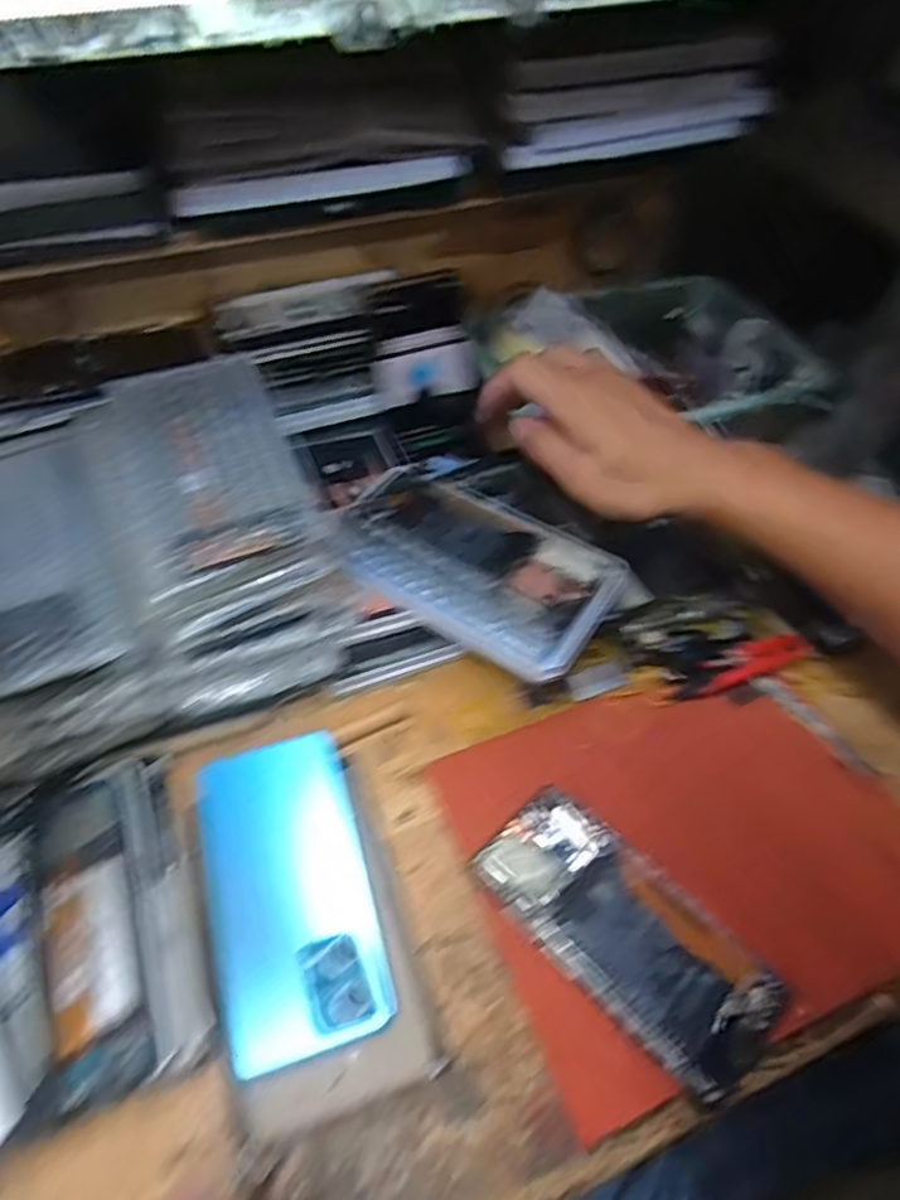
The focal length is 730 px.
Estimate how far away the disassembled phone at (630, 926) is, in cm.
38.8
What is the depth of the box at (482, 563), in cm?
47.6
